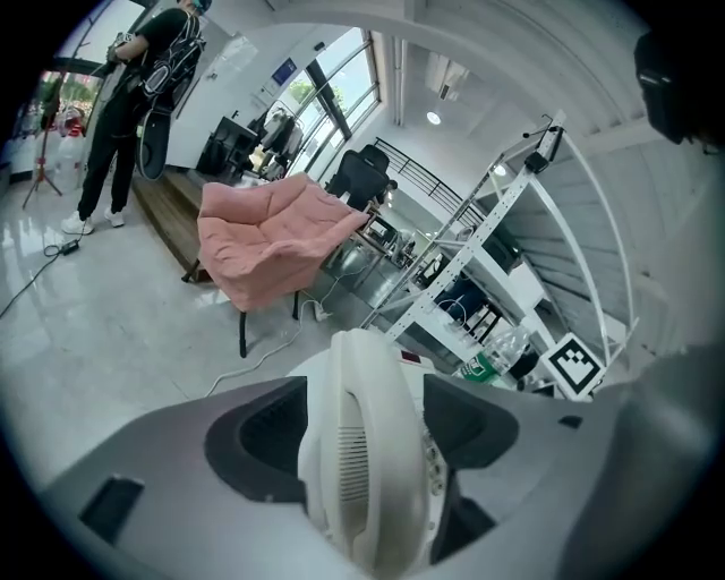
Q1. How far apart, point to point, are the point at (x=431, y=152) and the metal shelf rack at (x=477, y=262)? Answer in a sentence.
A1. The distance from the point at (x=431, y=152) to the metal shelf rack at (x=477, y=262) is 6.95 m.

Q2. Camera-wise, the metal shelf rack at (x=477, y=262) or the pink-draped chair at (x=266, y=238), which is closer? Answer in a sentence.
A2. From the camera's viewpoint, the closer of the metal shelf rack at (x=477, y=262) and the pink-draped chair at (x=266, y=238) is the metal shelf rack.

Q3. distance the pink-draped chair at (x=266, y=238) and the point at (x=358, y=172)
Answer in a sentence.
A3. The point at (x=358, y=172) lies at a distance from the pink-draped chair at (x=266, y=238) of about 1.11 m.

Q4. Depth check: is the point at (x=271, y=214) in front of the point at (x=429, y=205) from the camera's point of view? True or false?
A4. True.

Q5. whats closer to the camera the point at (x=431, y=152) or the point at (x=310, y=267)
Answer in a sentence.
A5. Measured from the camera, the closer of the point at (x=431, y=152) and the point at (x=310, y=267) is the point at (x=310, y=267).

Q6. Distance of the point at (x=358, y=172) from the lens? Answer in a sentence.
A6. The camera is separated from the point at (x=358, y=172) by 1.44 m.

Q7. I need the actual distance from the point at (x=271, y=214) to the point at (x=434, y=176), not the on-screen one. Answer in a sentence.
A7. The point at (x=271, y=214) and the point at (x=434, y=176) are 6.68 m apart.

